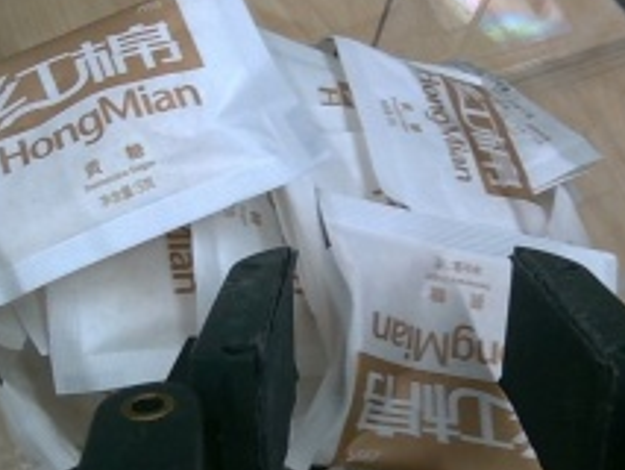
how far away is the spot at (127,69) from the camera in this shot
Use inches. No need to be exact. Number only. 5
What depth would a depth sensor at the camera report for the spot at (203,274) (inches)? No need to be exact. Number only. 4
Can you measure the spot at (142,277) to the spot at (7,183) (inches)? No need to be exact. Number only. 1
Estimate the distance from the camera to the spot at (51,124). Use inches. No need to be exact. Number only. 5
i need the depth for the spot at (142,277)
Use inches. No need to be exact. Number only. 5
